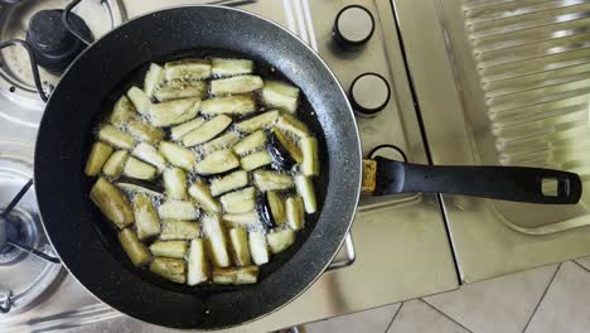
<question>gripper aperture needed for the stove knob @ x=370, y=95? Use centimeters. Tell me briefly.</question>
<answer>The span of the stove knob @ x=370, y=95 from edge to edge is 3.9 cm.</answer>
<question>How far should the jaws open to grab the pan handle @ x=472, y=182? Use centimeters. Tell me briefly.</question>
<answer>In reality, the pan handle @ x=472, y=182 is 2.5 cm wide.</answer>
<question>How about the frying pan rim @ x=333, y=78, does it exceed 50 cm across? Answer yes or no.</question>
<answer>no</answer>
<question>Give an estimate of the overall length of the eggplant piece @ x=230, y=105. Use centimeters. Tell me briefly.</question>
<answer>The estimated length of the eggplant piece @ x=230, y=105 is 5.2 cm.</answer>
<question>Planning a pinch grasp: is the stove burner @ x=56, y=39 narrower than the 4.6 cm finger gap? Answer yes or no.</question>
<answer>no</answer>
